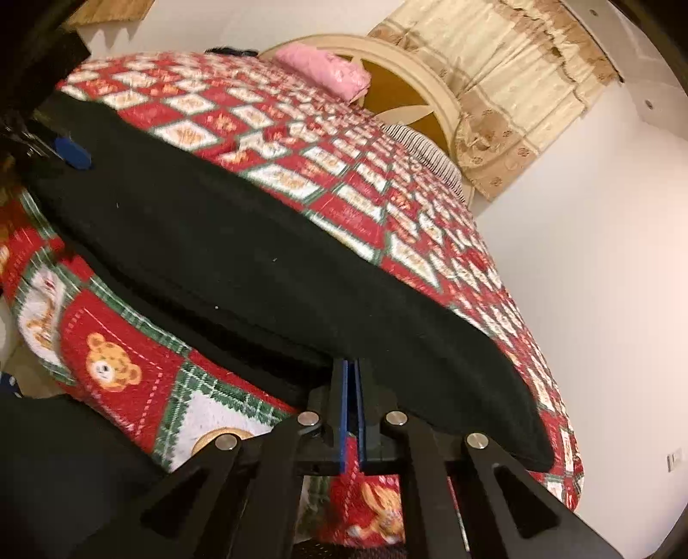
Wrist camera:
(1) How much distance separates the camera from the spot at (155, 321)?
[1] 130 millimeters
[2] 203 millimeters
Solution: [1] 130 millimeters
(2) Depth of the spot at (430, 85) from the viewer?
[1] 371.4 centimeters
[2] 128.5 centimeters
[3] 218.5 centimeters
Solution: [2] 128.5 centimeters
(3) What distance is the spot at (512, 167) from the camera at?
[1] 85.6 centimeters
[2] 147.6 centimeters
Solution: [2] 147.6 centimeters
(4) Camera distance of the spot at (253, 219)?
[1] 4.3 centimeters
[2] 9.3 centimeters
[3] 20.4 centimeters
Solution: [3] 20.4 centimeters
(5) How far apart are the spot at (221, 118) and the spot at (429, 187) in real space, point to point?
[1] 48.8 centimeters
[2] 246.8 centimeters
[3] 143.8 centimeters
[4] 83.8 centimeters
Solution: [4] 83.8 centimeters
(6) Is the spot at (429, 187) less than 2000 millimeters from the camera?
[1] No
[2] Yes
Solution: [2] Yes
